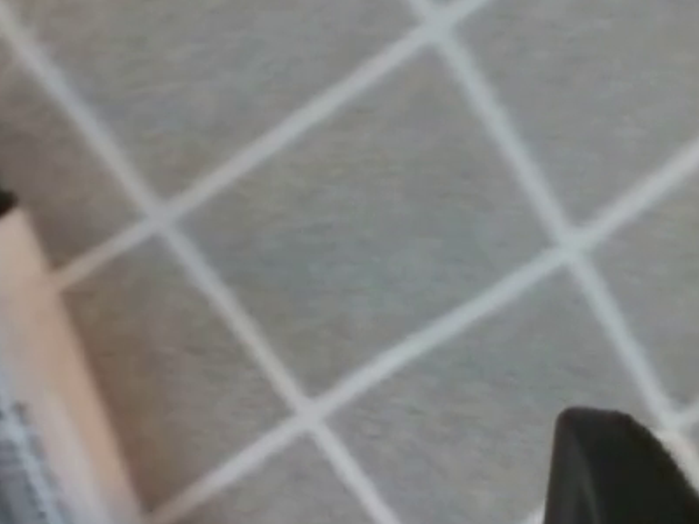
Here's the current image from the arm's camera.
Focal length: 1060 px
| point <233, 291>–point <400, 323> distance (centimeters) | 2.5 |
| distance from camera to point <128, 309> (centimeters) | 14.4 |
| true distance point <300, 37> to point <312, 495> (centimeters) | 6.8 |
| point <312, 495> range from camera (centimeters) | 15.9 |
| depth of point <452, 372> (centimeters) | 15.9 |
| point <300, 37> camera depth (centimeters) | 13.9 |
